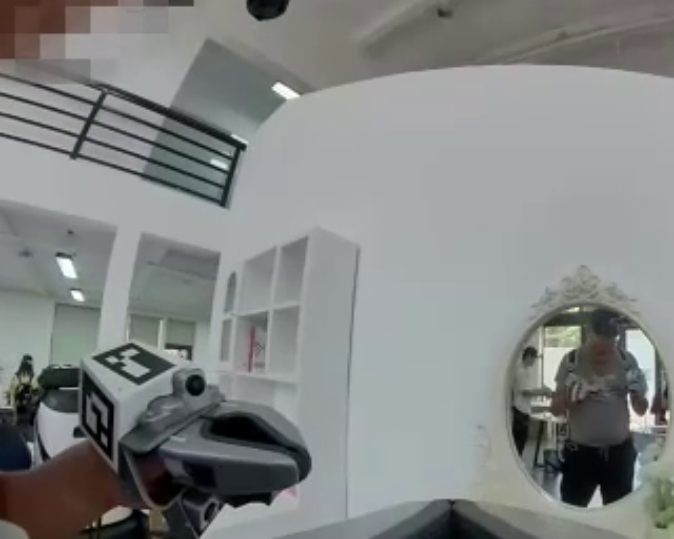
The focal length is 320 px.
Checking: how far is the point at 384,420 from my camera right now in centimetres? No need to be exact.

Looks like 115 centimeters.

How far is the point at 274,175 from where the picture was taken in centimetres? No need to be exact.

I'd say 267 centimeters.

In three-dimensional space, how far apart are the point at 274,175 and the point at 215,468 in centimetres? No need to be exact.

It's about 265 centimeters.

How far apart are the point at 462,432 and the point at 415,420 in real space, point to point in centimetres? No need to be exact.

It's about 20 centimeters.

Please tell me the depth of the point at 215,468 as seen from the camera. [centimetres] No need to be exact.

Maybe 20 centimeters.

How far into the scene is the point at 462,432, counting from the camera in centimetres? No need to be exact.

Looks like 87 centimeters.

Checking: how far is the point at 460,102 from the point at 557,137 in centimetres? No need to be exact.

Around 54 centimeters, point to point.

In this picture, how far from the camera is the point at 557,137 in centimetres? No need to be exact.

About 90 centimeters from the camera.

